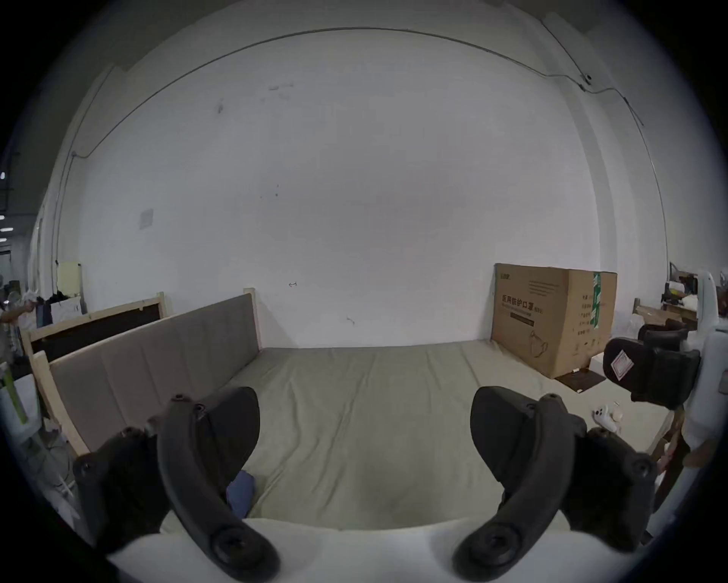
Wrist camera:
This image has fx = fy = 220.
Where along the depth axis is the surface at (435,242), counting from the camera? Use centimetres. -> Approximately 118.4 cm.
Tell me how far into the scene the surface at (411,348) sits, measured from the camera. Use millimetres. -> 1205 mm or so.
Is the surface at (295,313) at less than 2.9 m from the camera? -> yes
